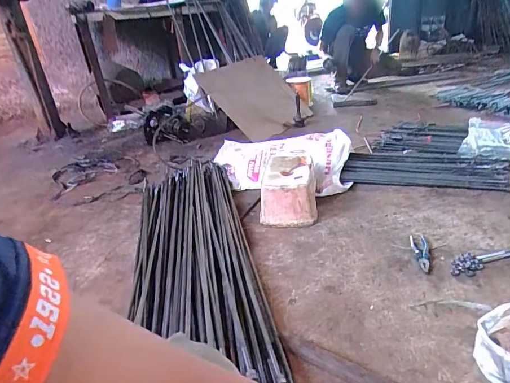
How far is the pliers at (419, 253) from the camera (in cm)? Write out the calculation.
Edges: (420, 234), (425, 273)
True size parallel to the image plane ≈ 11.8 cm
Size in the image = √((425 - 420)² + (273 - 234)²) = 39 px
Focal length ≈ 370 px
Distance = focal length × true size / size in the image = 370 × 11.8 / 39 = 111.9 cm
